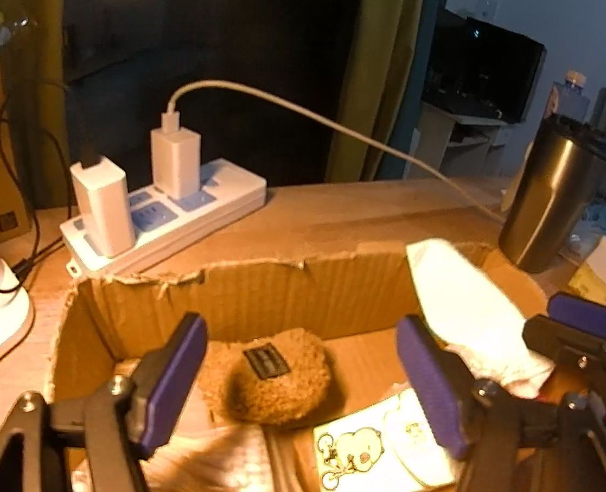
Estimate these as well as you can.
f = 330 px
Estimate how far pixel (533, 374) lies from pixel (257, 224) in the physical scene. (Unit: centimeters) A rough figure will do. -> 26 centimeters.
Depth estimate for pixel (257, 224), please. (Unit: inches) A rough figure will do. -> 12 inches.
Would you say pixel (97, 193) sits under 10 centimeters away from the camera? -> No.
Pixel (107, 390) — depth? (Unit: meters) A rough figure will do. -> 0.07 meters.
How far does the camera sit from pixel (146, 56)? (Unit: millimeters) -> 454 millimeters.
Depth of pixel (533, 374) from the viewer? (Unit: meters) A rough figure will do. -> 0.14 meters.
